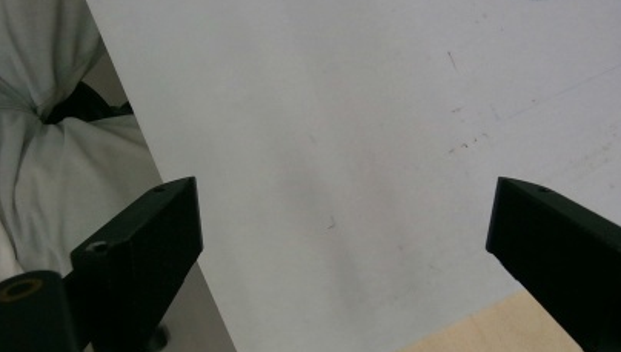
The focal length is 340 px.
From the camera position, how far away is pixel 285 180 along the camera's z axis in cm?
24.4

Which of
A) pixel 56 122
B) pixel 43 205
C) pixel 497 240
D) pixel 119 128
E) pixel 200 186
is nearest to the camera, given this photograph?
pixel 497 240

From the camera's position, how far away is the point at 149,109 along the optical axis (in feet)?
0.80

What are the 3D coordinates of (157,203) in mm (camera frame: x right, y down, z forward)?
(-37, 7, 81)

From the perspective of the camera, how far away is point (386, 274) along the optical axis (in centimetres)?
24.2

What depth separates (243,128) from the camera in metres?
0.24

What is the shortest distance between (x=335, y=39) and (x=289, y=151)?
9.2cm

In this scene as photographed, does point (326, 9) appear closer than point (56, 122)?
Yes

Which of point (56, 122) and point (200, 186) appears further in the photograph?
point (56, 122)

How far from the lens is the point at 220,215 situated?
0.24 m

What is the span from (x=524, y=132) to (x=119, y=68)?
30.7 centimetres

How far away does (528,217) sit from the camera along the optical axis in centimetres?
8.4

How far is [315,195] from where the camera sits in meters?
0.24

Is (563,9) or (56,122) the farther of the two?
(56,122)

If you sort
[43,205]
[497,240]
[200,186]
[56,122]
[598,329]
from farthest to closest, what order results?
[56,122], [43,205], [200,186], [497,240], [598,329]

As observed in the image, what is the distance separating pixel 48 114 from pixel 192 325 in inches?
13.34

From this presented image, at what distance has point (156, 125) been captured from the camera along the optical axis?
0.24 m

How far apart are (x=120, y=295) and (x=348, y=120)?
20.4cm

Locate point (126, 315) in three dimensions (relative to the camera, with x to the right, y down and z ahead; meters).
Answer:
(-0.036, 0.028, 0.066)

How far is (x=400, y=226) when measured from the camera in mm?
244

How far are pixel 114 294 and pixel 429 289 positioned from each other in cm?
22.5

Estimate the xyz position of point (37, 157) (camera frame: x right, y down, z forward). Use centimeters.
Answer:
(-29.6, -2.0, 36.1)

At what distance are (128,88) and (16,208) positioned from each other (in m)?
0.22
